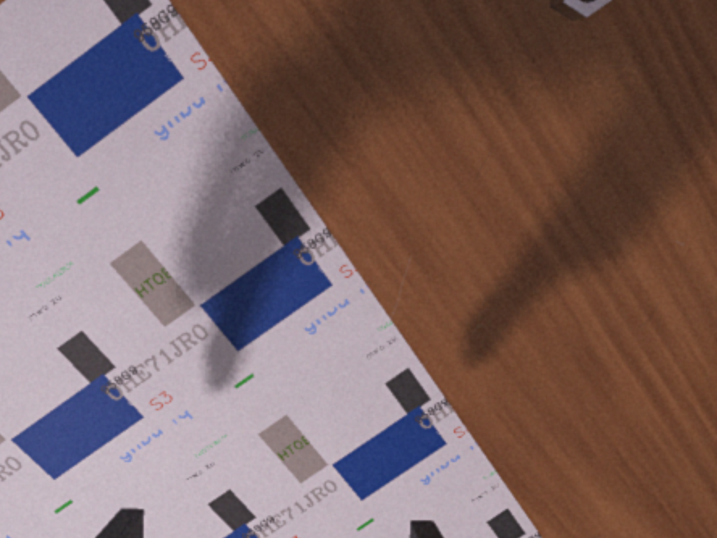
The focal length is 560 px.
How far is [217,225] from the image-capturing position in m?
0.18

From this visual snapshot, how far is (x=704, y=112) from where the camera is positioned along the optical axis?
213 millimetres

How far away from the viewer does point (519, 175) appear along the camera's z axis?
0.20m

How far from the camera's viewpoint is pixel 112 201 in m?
0.17

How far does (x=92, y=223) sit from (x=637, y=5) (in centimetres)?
19.3

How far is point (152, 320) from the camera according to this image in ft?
0.62

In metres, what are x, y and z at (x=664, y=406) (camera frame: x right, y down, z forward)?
(0.127, 0.058, 0.248)

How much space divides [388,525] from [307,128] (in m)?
0.17

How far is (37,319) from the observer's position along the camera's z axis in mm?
179

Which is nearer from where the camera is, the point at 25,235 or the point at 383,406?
the point at 25,235

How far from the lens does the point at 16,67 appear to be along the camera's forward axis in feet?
0.52

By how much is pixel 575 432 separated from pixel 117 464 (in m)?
0.18

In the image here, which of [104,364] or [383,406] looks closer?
[104,364]

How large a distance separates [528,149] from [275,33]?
0.10 metres

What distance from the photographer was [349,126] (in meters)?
0.18

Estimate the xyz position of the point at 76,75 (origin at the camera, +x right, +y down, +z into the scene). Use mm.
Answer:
(-85, -59, 162)
